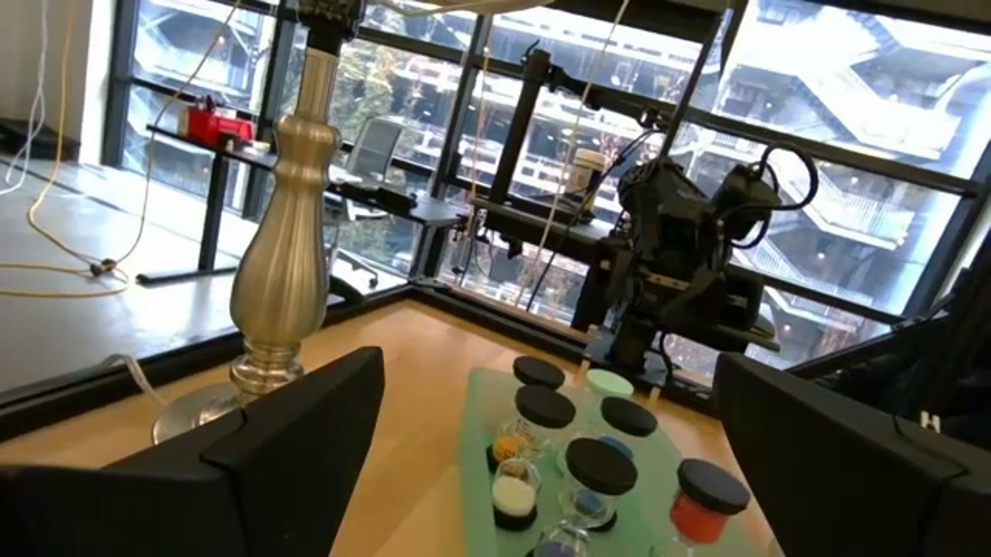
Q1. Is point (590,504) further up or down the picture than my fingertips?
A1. Point (590,504) is further down in the picture.

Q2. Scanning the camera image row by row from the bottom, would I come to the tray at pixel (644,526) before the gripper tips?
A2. Yes.

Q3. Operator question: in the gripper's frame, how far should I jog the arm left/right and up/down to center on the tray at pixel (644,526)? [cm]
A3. You'd move 11.3 centimetres right and 28.6 centimetres down.

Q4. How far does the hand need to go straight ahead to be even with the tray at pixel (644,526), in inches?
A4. The tray at pixel (644,526) is 9.2 inches ahead.

